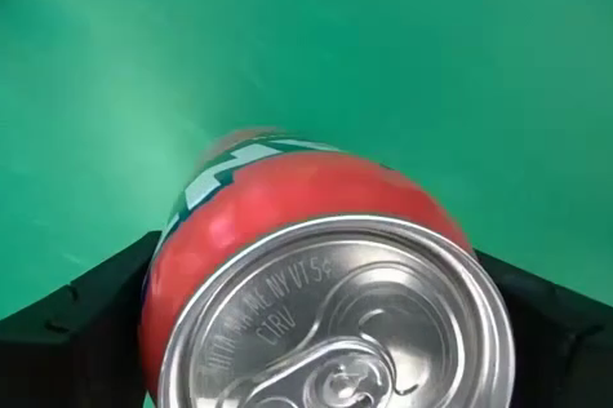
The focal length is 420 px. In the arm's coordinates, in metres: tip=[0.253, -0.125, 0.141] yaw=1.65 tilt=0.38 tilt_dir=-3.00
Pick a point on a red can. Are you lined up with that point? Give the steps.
Red can: at (314, 284)
Going straight down, the gripper lands at: (297, 252)
Offset right in the picture ≈ -0.001 m
Offset up in the picture ≈ 0.002 m
Picture right, in the arm's axes = (cos(yaw), sin(yaw)) = (cos(1.65), sin(1.65)) = (-0.079, 0.997)
Picture up, in the arm's axes = (-sin(yaw), cos(yaw)) = (-0.997, -0.079)
Move = offset right × picture right + offset up × picture up = -0.001 × (-0.079, 0.997) + 0.002 × (-0.997, -0.079) = (-0.002, -0.001) m
New position = tip + move = (0.253, -0.125) + (-0.002, -0.001) = (0.251, -0.126) m
Distance to move = √((-0.002)² + (-0.001)²) = 0.002 m
Lined up (within 0.02 m)? 0.002 < 0.02, so yes
